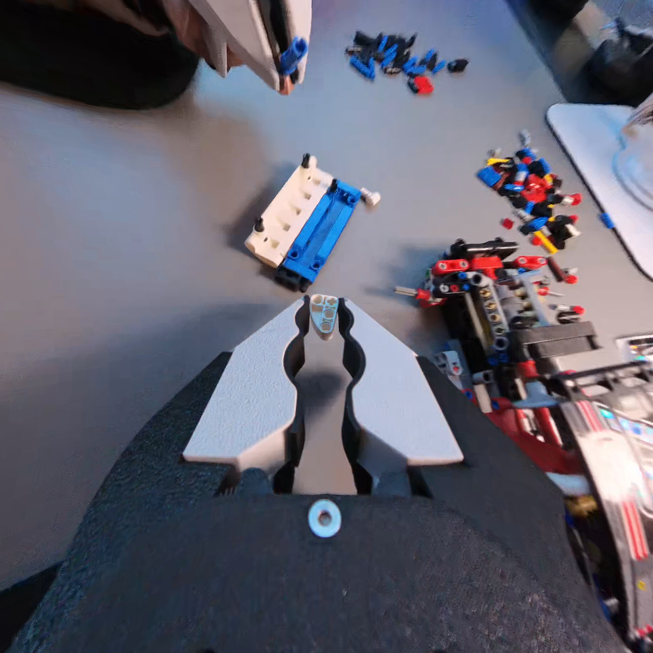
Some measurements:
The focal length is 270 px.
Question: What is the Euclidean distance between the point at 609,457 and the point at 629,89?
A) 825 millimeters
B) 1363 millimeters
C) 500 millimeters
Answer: C

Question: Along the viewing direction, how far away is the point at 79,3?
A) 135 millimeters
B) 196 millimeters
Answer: B

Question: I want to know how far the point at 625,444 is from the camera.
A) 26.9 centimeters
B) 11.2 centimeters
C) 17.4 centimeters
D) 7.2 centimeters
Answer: B

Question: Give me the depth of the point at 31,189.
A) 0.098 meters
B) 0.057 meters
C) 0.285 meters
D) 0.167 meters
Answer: D

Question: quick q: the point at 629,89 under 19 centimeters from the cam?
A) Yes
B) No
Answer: B

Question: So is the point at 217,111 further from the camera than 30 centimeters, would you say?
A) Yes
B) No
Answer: B

